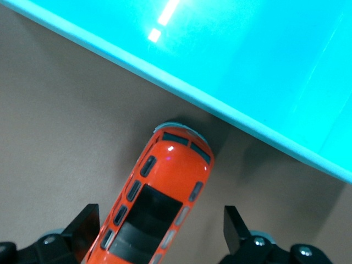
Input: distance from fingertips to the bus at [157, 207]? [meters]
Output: It's 0.033 m.
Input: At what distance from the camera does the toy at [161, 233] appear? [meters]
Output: I'd estimate 0.135 m.
